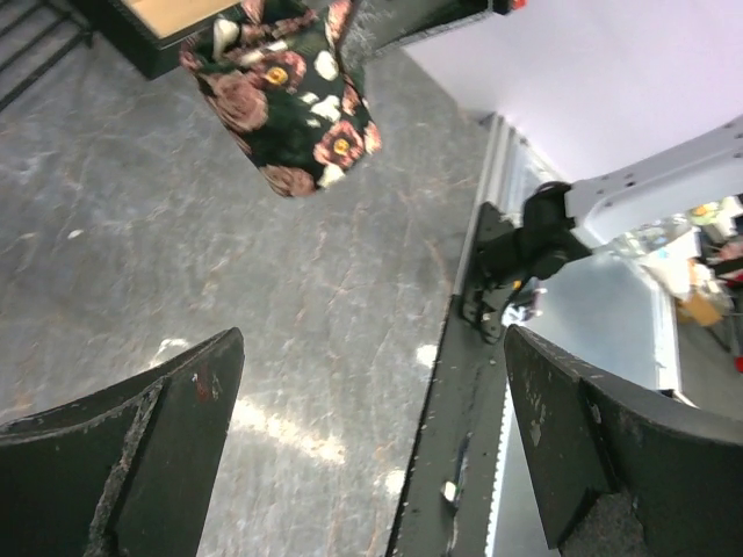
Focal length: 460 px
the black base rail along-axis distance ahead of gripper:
10.5 inches.
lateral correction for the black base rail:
Left.
